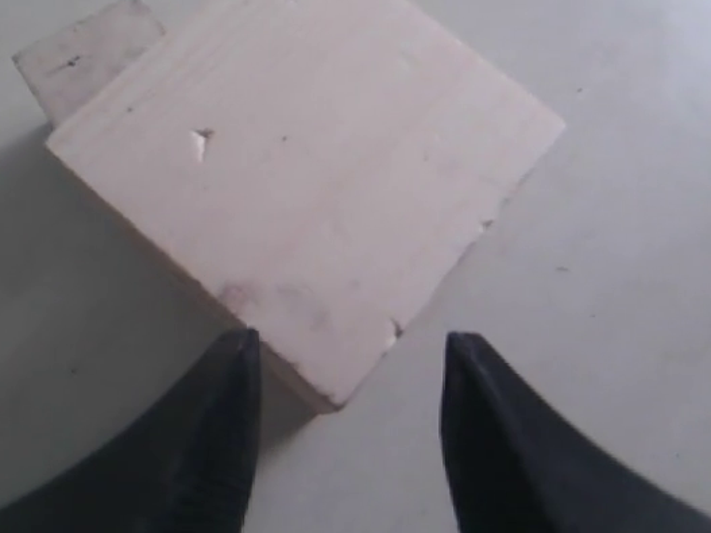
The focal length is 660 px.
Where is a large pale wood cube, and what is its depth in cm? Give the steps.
Position in the image: (310, 146)
Edges: (179, 29), (447, 272)
Size in the image = sqrt((447 - 179)**2 + (272 - 29)**2) = 362 px
Actual size ~ 7.9 cm
Depth = focal length * actual size / size in the image = 660 * 7.9 / 362 = 14.4 cm
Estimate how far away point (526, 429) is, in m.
0.09
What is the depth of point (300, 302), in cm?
13.2
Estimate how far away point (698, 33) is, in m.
0.26
